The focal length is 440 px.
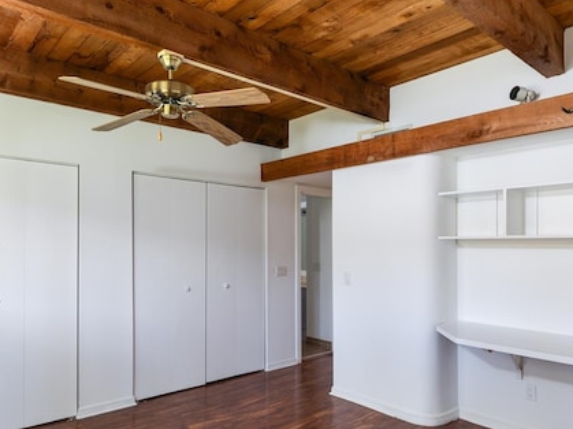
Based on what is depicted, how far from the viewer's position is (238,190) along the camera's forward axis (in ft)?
15.1

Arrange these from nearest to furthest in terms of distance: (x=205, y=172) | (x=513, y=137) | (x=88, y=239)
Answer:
(x=513, y=137) → (x=88, y=239) → (x=205, y=172)

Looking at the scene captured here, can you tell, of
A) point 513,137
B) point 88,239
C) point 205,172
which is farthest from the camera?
point 205,172

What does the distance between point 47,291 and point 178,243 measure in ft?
4.00

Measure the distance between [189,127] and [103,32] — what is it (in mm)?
2058

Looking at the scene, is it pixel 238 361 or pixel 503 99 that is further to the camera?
pixel 238 361

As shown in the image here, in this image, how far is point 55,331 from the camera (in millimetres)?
3269

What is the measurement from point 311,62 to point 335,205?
136cm

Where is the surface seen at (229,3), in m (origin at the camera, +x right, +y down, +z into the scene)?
(-0.33, -1.18, 2.52)

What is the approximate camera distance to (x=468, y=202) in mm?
3538

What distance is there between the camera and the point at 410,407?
339cm

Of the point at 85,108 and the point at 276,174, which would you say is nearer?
the point at 85,108

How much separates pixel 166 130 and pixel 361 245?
81.8 inches

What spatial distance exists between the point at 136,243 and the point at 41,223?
0.79 m

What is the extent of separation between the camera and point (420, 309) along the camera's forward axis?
3.38 metres

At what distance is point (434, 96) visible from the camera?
365 cm

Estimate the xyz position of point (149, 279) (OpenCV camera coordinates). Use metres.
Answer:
(-1.25, 0.59, 3.86)

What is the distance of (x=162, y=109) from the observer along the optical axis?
244 cm

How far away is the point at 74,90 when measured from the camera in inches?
137

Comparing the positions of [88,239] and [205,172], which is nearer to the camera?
[88,239]

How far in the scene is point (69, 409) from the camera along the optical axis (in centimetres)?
330

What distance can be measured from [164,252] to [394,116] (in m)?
2.39

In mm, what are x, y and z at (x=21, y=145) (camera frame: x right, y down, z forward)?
(-2007, -517, 3208)
